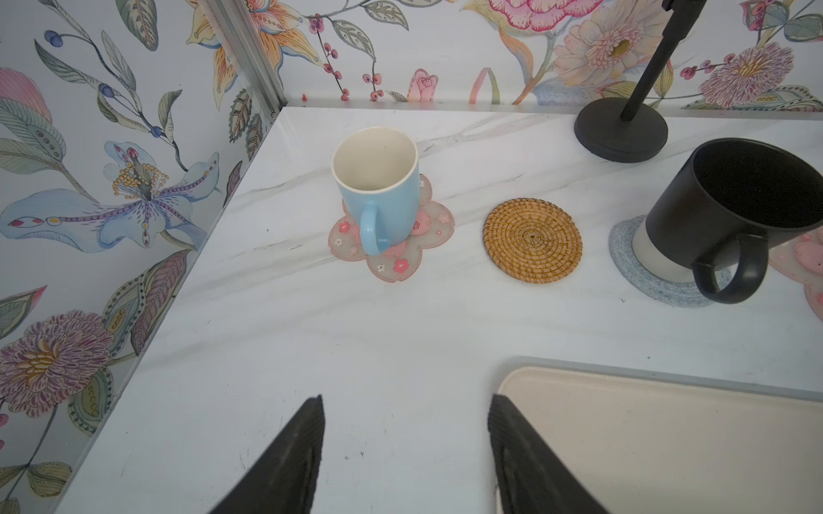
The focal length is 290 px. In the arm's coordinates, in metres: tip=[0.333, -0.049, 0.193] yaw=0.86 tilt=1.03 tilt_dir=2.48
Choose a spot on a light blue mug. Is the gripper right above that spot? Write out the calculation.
Light blue mug: at (378, 196)
Going straight down, the gripper lands at: (421, 435)
Offset right in the image ≈ -0.027 m
Offset up in the image ≈ 0.165 m
Image right, in the arm's axes = (cos(yaw), sin(yaw)) = (cos(0.86), sin(0.86)) = (0.652, 0.758)
Image up, in the arm's axes = (-sin(yaw), cos(yaw)) = (-0.758, 0.652)
Move = offset right × image right + offset up × image up = -0.027 × (0.652, 0.758) + 0.165 × (-0.758, 0.652) = (-0.143, 0.087) m
Target = tip + move = (0.333, -0.049) + (-0.143, 0.087) = (0.190, 0.038) m
Distance to move = √((-0.143)² + 0.087²) = 0.167 m
Lined up (within 0.02 m)? 0.167 ≥ 0.02, so no
